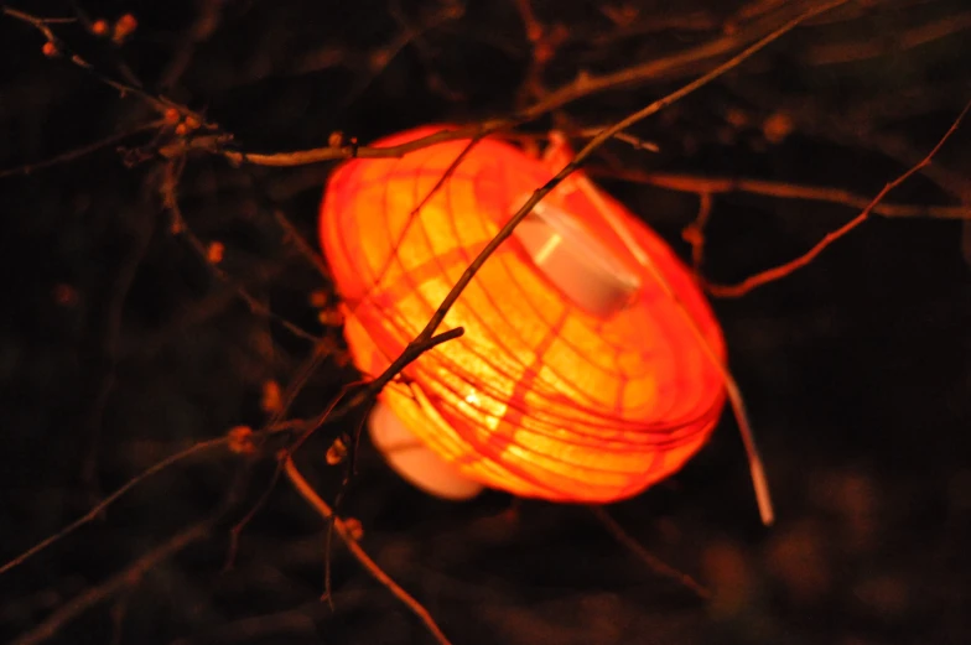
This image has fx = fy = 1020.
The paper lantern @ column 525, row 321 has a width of 9 centimeters.
